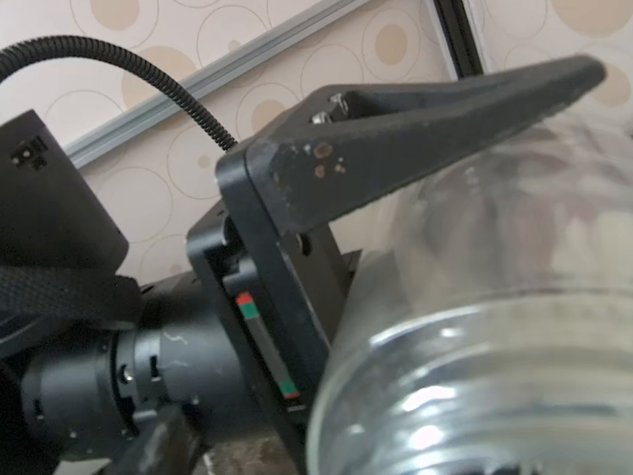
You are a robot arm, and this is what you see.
I need to know if the spot at (24, 238) is closer than 5.6 centimetres to the camera.
=> no
what's the real distance the spot at (88, 159) to the spot at (293, 247)
(in centimetres) Roughly is fine. Spell it out.
=> fifty-four centimetres
Guess how far the spot at (245, 309) is from the lens. (in centimetres) Roughly is fine. Spell it out.
=> twelve centimetres
Who is nearer to the camera, the spot at (293, 247) or the spot at (88, 159)?
=> the spot at (293, 247)
closer one? the spot at (568, 43) / the spot at (226, 420)
=> the spot at (226, 420)
Tell me the distance from the camera to the spot at (124, 468). (in centimetres) Roughly is fine. Spell it out.
=> eight centimetres
How far do you reckon the spot at (226, 420) is from the spot at (568, 43), in centimetres? Roughly is fine. Spell it out.
=> sixty-one centimetres
how far away is the spot at (24, 238) from the spot at (124, 468)
(in centimetres) Roughly is fine. Spell it out.
=> nine centimetres
